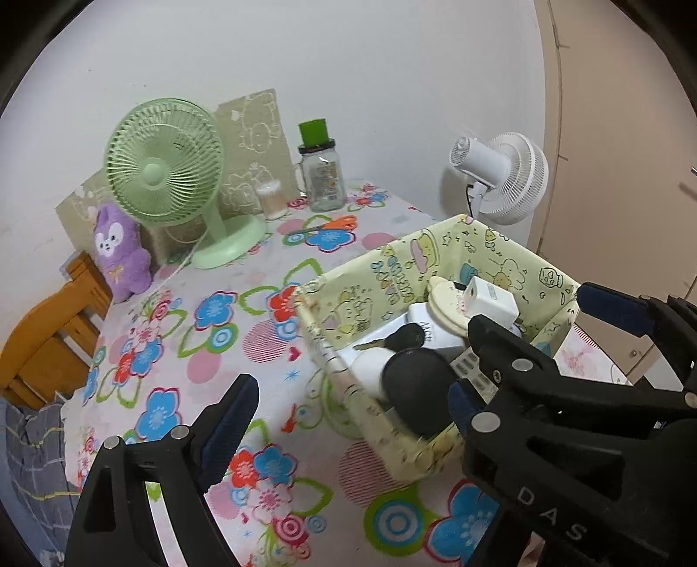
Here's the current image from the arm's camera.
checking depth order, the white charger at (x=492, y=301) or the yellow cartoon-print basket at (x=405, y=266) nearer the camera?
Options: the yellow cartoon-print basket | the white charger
the white charger
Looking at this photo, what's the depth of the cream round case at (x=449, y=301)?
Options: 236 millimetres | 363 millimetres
236 millimetres
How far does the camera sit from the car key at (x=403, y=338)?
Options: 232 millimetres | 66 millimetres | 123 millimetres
232 millimetres
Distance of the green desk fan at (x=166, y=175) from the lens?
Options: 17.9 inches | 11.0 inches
11.0 inches
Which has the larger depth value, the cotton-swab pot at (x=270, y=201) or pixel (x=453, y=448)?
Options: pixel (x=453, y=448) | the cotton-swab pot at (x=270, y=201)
the cotton-swab pot at (x=270, y=201)
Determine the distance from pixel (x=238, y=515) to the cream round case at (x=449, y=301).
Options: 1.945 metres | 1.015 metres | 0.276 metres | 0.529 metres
0.276 metres
